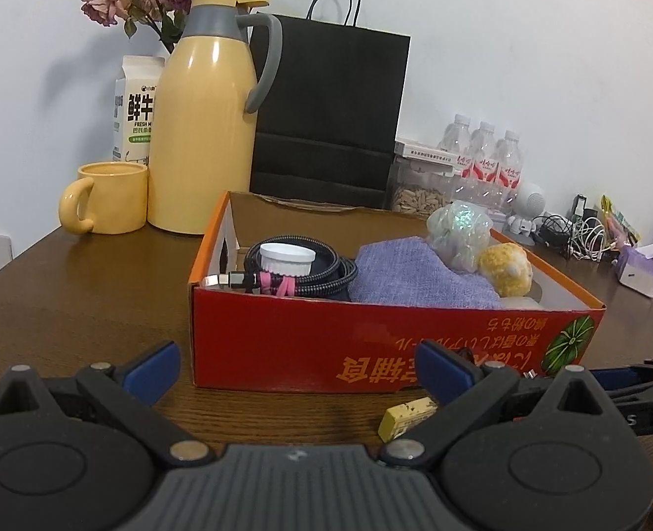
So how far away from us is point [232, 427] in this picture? Close to 18.8 cm.
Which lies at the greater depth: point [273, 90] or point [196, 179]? I'd go with point [273, 90].
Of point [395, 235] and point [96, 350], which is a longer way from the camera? Point [395, 235] is deeper.
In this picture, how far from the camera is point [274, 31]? Looks like 36.0 cm.
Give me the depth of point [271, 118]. Around 54.1 cm.
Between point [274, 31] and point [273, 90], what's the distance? It comes to 16.7 cm.
